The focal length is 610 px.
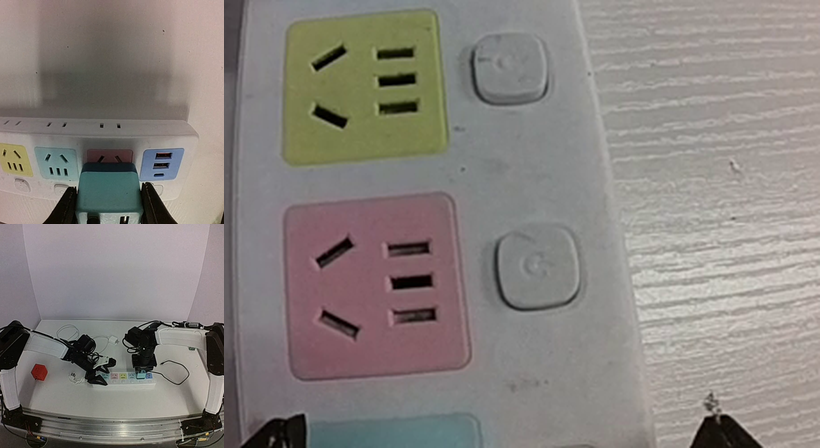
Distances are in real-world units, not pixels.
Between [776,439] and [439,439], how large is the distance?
0.088m

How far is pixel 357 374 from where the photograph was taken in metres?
0.106

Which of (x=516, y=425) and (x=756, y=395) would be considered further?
(x=756, y=395)

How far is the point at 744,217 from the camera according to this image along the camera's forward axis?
153mm

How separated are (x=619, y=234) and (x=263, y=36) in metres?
0.087

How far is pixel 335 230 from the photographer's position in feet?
0.369

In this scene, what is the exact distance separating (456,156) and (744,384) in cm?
9.0

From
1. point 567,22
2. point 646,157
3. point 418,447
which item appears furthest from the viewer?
point 646,157

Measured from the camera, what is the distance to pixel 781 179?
15.7 cm

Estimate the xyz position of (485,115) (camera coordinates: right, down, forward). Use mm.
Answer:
(-7, -22, 120)

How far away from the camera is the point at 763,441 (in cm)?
14.0

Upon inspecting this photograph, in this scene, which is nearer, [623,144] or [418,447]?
[418,447]

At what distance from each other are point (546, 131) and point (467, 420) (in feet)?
0.190

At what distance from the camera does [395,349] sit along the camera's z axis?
0.108 metres

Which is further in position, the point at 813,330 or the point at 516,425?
the point at 813,330

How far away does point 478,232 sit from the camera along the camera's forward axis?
4.52 inches

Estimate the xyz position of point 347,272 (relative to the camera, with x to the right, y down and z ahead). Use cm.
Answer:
(-3.2, 0.9, 11.1)

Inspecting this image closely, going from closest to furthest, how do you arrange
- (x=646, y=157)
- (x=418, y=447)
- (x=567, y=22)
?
(x=418, y=447) < (x=567, y=22) < (x=646, y=157)

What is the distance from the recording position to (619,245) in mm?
117

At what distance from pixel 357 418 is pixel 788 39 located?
157 mm

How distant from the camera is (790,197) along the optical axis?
0.510 feet

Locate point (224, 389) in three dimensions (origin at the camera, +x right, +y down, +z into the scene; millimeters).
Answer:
(-70, 41, 131)
